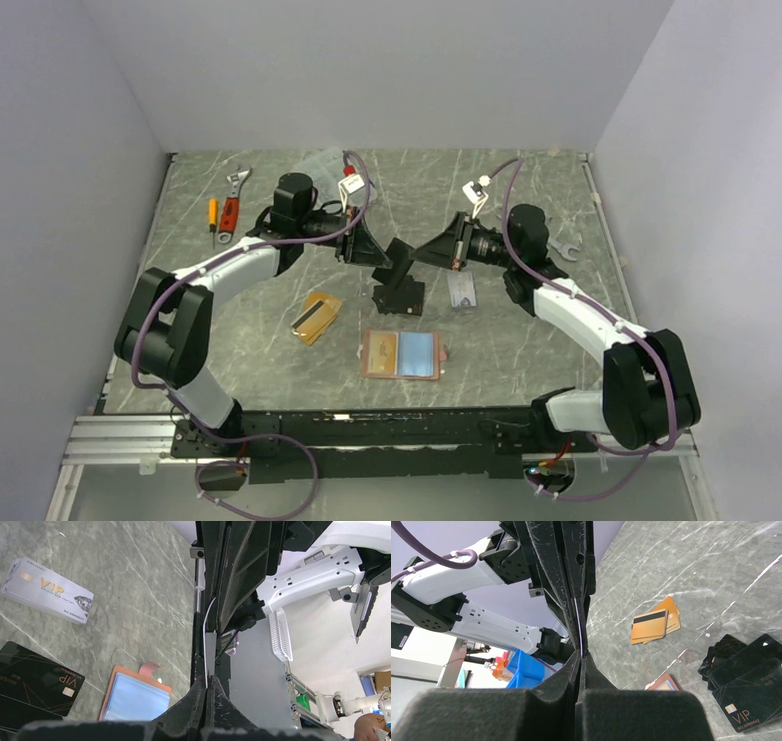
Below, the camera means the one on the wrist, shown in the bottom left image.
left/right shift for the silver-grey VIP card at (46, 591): Left: 21 cm
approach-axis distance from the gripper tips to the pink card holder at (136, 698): 8 cm
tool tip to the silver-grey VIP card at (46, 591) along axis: 16 cm
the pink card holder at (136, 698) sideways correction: Left: 12 cm
